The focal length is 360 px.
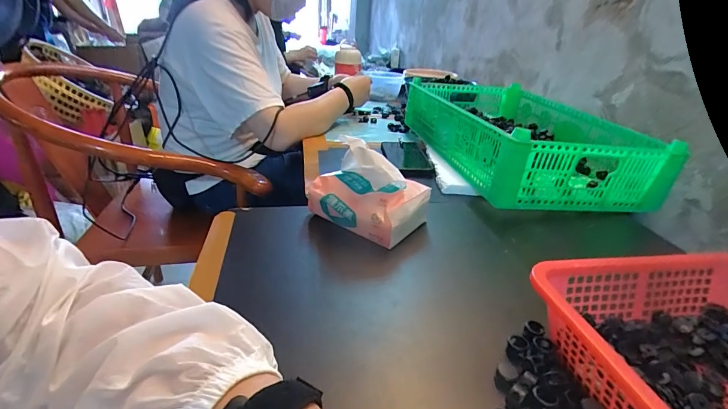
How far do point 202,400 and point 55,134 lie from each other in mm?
712

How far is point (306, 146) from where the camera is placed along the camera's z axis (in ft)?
2.554

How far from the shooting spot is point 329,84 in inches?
40.08

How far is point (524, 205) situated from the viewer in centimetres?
52.5

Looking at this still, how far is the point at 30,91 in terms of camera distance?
928 millimetres

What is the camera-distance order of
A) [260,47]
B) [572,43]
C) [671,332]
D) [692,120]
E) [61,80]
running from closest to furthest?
[671,332], [692,120], [572,43], [260,47], [61,80]

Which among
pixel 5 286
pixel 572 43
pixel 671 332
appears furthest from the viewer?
pixel 572 43

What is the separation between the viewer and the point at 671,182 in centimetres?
54.7

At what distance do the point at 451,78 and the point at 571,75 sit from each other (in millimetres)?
352

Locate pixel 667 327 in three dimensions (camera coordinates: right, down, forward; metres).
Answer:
(0.265, 0.108, 0.318)

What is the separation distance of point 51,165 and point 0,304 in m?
0.898

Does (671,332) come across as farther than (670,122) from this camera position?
No

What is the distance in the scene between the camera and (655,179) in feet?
1.791

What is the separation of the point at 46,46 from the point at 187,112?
1.352m

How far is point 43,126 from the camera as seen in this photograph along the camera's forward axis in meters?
0.663

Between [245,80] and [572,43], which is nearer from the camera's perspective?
[245,80]

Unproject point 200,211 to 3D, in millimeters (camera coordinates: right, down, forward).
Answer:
(-439, 19, 982)

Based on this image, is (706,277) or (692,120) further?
(692,120)

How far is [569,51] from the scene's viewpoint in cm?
83.4

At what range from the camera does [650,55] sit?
629mm

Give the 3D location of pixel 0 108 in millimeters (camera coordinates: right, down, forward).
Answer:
(-668, -176, 670)

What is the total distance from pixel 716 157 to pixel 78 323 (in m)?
0.778

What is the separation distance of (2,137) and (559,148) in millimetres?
1665
